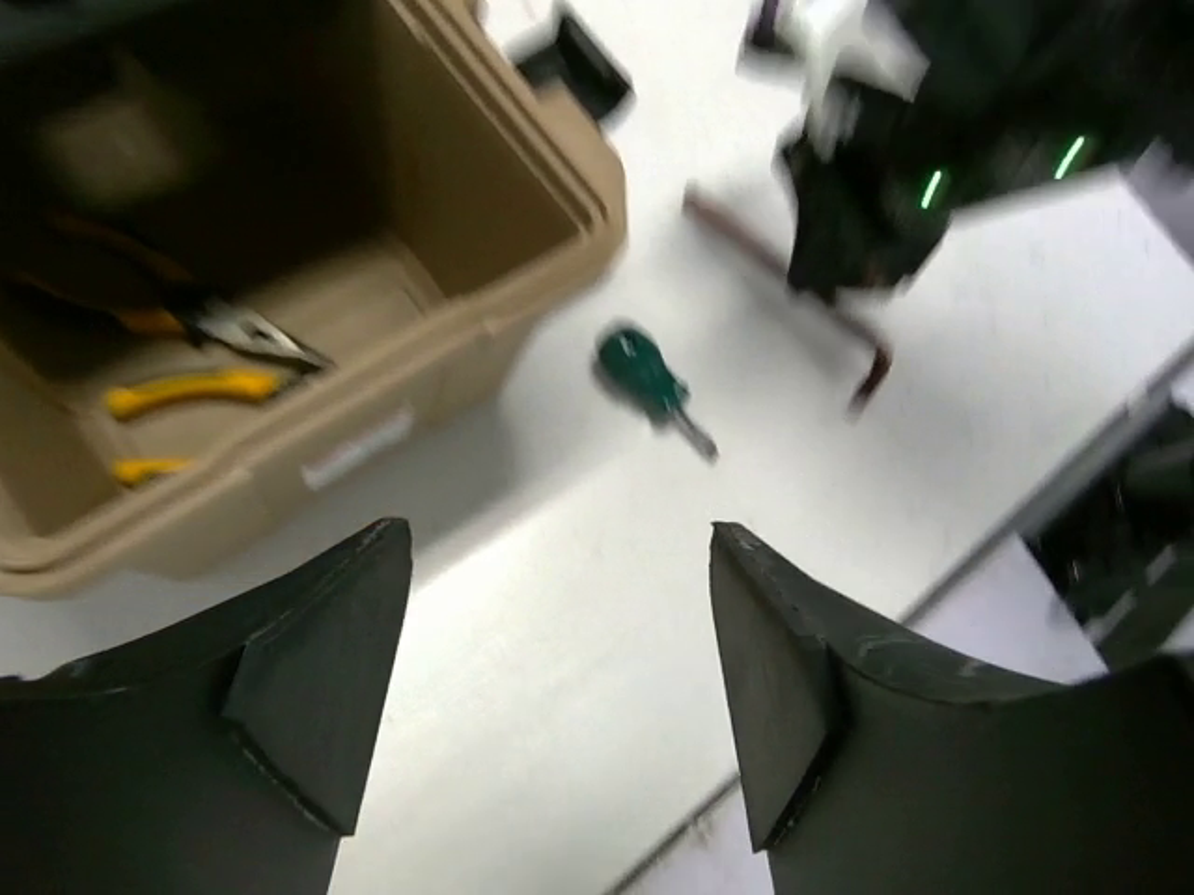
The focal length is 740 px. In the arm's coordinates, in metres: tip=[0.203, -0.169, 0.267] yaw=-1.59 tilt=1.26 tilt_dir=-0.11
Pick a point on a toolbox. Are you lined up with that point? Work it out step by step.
Toolbox: at (342, 163)
Going straight down, the gripper lands at: (443, 652)
Error right in the picture ≈ -0.080 m
Error up in the picture ≈ 0.264 m
Picture right, in the arm's axes = (cos(yaw), sin(yaw)) = (cos(-1.59), sin(-1.59)) = (-0.019, -1.000)
Picture up, in the arm's axes = (-sin(yaw), cos(yaw)) = (1.000, -0.019)
Move = error right * picture right + error up * picture up = -0.080 * (-0.019, -1.000) + 0.264 * (1.000, -0.019) = (0.266, 0.075) m
Target = tip + move = (0.203, -0.169) + (0.266, 0.075) = (0.469, -0.094) m
Distance to move = sqrt(0.266^2 + 0.075^2) = 0.276 m
Lined up (within 0.02 m)? 0.276 >= 0.02, so no
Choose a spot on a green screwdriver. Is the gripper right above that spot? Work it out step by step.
Green screwdriver: at (631, 364)
Going straight down, the gripper lands at: (443, 652)
Error right in the picture ≈ 0.092 m
Error up in the picture ≈ 0.161 m
Picture right, in the arm's axes = (cos(yaw), sin(yaw)) = (cos(-1.59), sin(-1.59)) = (-0.019, -1.000)
Picture up, in the arm's axes = (-sin(yaw), cos(yaw)) = (1.000, -0.019)
Move = error right * picture right + error up * picture up = 0.092 * (-0.019, -1.000) + 0.161 * (1.000, -0.019) = (0.159, -0.095) m
Target = tip + move = (0.203, -0.169) + (0.159, -0.095) = (0.362, -0.264) m
Distance to move = sqrt(0.159^2 + (-0.095)^2) = 0.185 m
Lined up (within 0.02 m)? 0.185 >= 0.02, so no
